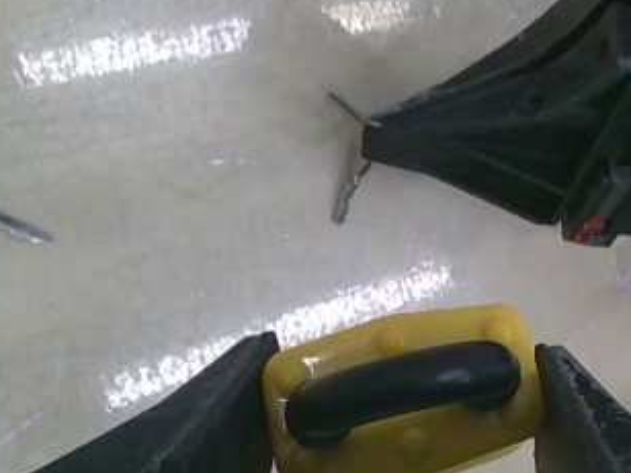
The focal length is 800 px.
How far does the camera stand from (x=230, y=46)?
32.0cm

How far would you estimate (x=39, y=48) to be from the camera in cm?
29.5

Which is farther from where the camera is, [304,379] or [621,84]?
[621,84]

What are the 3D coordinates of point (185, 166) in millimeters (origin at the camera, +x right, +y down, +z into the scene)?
(-49, -27, 317)

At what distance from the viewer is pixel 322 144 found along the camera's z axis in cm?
33.7

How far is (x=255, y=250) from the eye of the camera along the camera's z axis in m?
0.330

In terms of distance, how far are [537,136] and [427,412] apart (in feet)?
0.536

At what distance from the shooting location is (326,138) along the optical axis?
338 mm

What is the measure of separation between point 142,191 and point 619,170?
0.174 meters

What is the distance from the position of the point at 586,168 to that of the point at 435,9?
0.126 meters

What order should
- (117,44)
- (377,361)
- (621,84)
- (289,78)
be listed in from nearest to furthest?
(377,361) < (621,84) < (117,44) < (289,78)

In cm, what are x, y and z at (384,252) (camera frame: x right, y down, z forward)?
(3.1, 0.7, 35.2)

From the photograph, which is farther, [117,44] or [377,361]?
[117,44]

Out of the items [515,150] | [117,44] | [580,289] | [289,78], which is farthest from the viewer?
[580,289]

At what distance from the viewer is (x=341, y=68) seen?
13.28 inches

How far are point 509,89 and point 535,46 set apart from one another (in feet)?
0.055

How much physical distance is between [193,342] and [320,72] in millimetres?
120

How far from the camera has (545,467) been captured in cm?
10.5

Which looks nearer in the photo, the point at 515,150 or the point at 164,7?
the point at 515,150

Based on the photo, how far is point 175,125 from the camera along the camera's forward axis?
31.5 cm

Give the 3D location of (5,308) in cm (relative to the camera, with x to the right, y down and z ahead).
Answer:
(-10.6, 2.5, 29.8)

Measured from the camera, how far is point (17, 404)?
0.302 meters

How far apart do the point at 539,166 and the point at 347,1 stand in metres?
0.115
